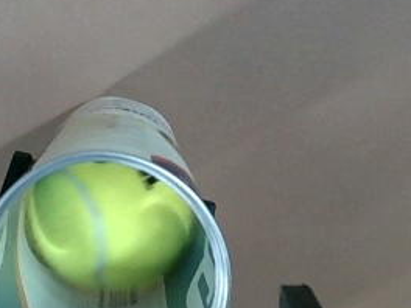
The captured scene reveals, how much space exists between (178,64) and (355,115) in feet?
0.397

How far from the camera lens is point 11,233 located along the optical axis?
0.195 metres

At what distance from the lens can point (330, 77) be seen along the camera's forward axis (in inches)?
15.30

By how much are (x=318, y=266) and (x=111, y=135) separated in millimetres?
252

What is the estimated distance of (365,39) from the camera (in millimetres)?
384

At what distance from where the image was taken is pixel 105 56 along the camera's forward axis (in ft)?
1.177

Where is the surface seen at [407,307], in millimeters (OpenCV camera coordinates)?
(139, 105, 452)

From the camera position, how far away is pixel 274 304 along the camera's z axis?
0.431 metres

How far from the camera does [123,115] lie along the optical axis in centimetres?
28.6

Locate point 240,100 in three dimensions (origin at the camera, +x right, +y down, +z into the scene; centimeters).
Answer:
(2.2, -3.4, 38.3)

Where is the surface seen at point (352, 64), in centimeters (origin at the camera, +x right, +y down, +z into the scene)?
(9.3, -5.7, 38.8)

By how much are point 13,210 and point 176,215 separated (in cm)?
5.7

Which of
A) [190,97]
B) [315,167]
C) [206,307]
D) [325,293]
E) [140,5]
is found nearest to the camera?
[206,307]

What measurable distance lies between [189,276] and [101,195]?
0.040 metres

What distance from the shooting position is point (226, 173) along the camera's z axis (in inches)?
15.63

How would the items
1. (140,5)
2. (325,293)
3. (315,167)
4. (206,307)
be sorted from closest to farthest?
(206,307) → (140,5) → (315,167) → (325,293)

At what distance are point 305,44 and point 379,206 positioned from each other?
12.4 cm

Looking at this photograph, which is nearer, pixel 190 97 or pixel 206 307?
pixel 206 307

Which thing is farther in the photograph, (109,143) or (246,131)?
(246,131)

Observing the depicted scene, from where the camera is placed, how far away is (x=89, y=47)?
0.355 m

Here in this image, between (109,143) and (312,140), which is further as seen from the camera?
(312,140)

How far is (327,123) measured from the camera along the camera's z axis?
1.306 feet
